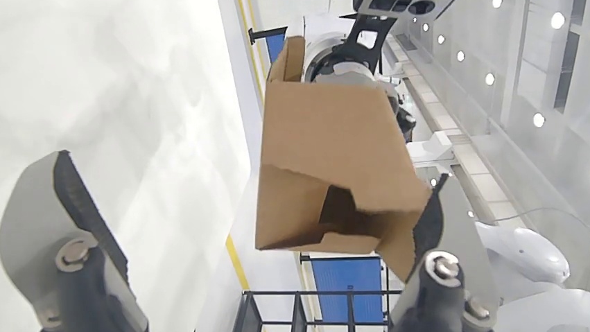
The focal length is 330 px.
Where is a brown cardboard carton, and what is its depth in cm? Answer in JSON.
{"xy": [339, 182], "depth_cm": 16.1}
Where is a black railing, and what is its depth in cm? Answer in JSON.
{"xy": [249, 324], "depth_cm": 226.1}
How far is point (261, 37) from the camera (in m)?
2.984
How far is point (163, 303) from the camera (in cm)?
39.6
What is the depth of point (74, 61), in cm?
27.8
